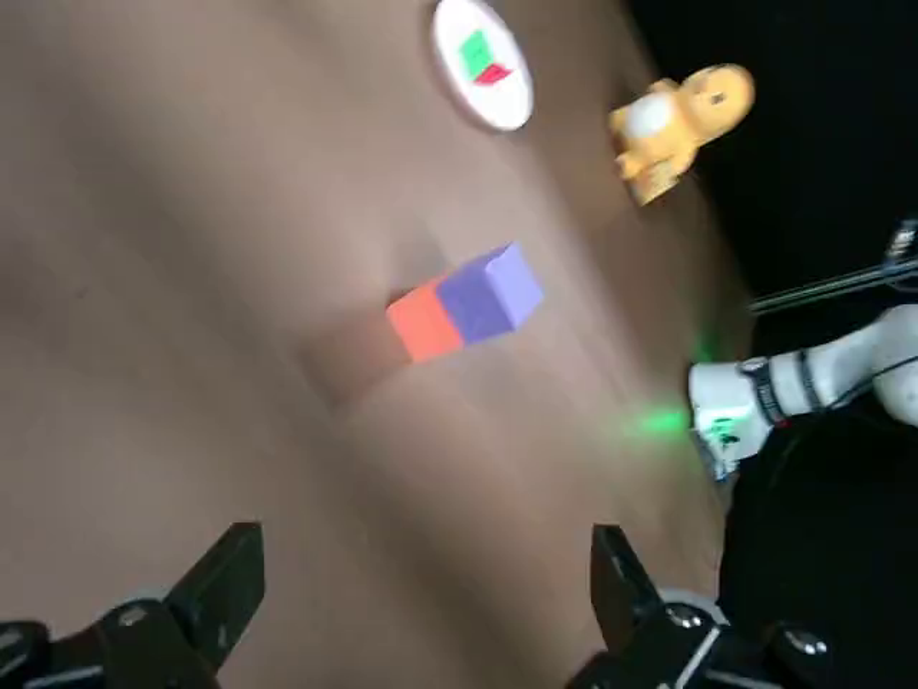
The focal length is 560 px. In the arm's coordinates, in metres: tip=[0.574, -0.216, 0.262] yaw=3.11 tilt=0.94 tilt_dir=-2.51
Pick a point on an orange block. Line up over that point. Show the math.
Orange block: pixel (419, 316)
Going straight down, the gripper lands at: (126, 555)
Offset right in the picture ≈ 0.192 m
Offset up in the picture ≈ 0.213 m
Picture right, in the arm's axes = (cos(yaw), sin(yaw)) = (cos(3.11), sin(3.11)) = (-1.000, 0.032)
Picture up, in the arm's axes = (-sin(yaw), cos(yaw)) = (-0.032, -1.000)
Move = offset right · picture right + offset up · picture up = 0.192 · (-1.000, 0.032) + 0.213 · (-0.032, -1.000) = (-0.199, -0.207) m
Target = tip + move = (0.574, -0.216) + (-0.199, -0.207) = (0.375, -0.423) m
Distance to move = √((-0.199)² + (-0.207)²) = 0.287 m
Lined up before the move (within 0.02 m)? 0.287 ≥ 0.02, so no
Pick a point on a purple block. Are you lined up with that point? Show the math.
Purple block: pixel (492, 293)
Going straight down, the gripper lands at: (126, 555)
Offset right in the picture ≈ 0.197 m
Offset up in the picture ≈ 0.206 m
Picture right, in the arm's axes = (cos(yaw), sin(yaw)) = (cos(3.11), sin(3.11)) = (-1.000, 0.032)
Picture up, in the arm's axes = (-sin(yaw), cos(yaw)) = (-0.032, -1.000)
Move = offset right · picture right + offset up · picture up = 0.197 · (-1.000, 0.032) + 0.206 · (-0.032, -1.000) = (-0.204, -0.200) m
Target = tip + move = (0.574, -0.216) + (-0.204, -0.200) = (0.370, -0.416) m
Distance to move = √((-0.204)² + (-0.200)²) = 0.286 m
Lined up (within 0.02 m)? 0.286 ≥ 0.02, so no
